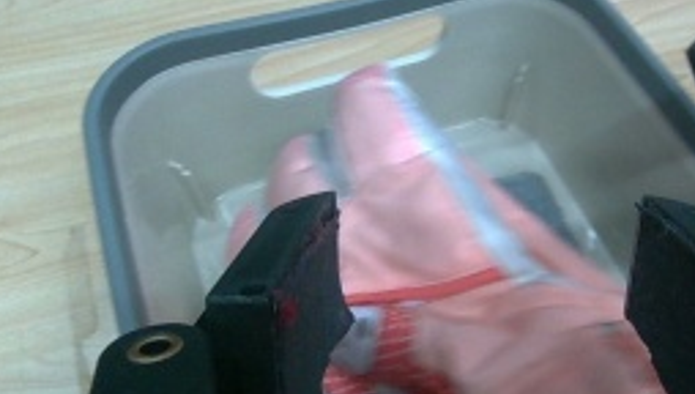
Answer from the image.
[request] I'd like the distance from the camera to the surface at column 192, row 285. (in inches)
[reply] 9.7 inches.
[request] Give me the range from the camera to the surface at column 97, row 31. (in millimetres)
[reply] 359 millimetres.
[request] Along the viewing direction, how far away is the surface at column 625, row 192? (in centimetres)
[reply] 24.1 centimetres.
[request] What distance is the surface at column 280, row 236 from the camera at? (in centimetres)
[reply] 8.5 centimetres.
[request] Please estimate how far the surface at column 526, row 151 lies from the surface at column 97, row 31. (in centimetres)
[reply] 24.8 centimetres.
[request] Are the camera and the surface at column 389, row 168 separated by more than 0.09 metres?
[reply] Yes.
